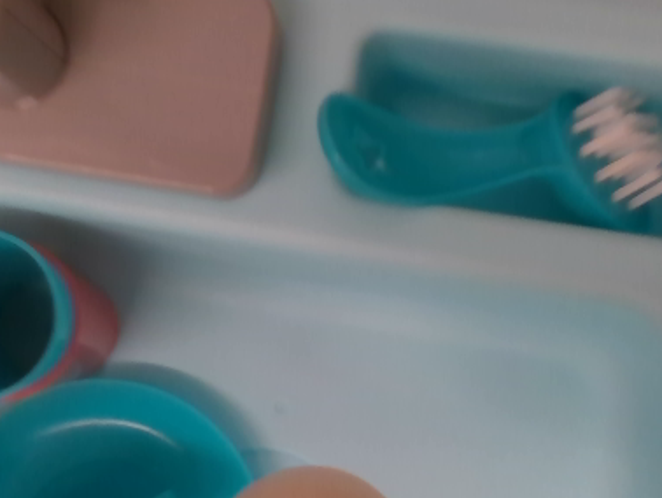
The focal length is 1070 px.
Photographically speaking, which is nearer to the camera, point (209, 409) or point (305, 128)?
point (305, 128)

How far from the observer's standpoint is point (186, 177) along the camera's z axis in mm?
250

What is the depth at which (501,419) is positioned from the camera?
0.315m

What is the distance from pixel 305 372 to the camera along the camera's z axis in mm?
320

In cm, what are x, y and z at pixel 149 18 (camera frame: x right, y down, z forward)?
(-4.2, -5.4, 24.9)

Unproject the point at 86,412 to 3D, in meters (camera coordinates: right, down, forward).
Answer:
(-0.072, 0.048, 0.314)

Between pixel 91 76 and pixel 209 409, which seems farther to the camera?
pixel 209 409

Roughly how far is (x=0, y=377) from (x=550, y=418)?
0.156 meters

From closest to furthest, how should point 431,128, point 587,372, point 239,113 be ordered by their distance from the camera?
point 239,113
point 431,128
point 587,372

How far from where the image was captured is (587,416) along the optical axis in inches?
12.33

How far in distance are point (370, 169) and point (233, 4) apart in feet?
0.163

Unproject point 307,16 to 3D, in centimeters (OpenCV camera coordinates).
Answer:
(-0.6, -5.6, 26.1)

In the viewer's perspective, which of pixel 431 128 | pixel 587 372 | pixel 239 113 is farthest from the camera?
pixel 587 372

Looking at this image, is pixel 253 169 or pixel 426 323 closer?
pixel 253 169

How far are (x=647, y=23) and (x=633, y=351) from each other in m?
0.085

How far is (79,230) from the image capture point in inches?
11.34

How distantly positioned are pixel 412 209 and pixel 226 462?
0.326 ft

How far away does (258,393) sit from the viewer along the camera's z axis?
32.0 centimetres

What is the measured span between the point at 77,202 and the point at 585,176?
0.411 feet

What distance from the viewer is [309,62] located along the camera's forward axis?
0.260m

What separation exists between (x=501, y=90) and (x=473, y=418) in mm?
97

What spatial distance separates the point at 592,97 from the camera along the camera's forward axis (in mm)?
278

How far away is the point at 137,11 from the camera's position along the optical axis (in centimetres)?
25.0
